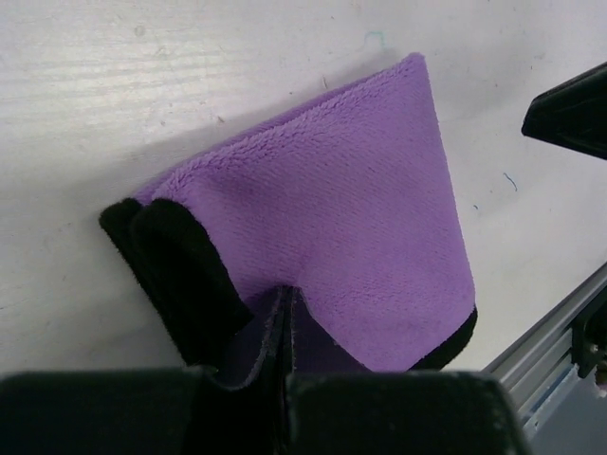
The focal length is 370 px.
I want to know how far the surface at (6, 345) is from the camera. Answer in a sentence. In this image, the depth of the surface at (6, 345) is roughly 105 millimeters.
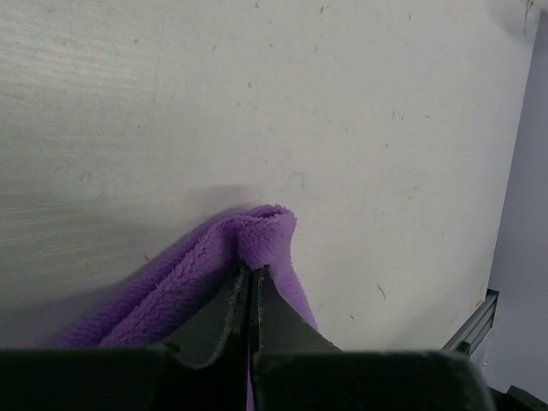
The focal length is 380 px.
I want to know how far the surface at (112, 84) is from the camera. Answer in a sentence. In this image, the depth of the surface at (112, 84) is roughly 112 millimeters.
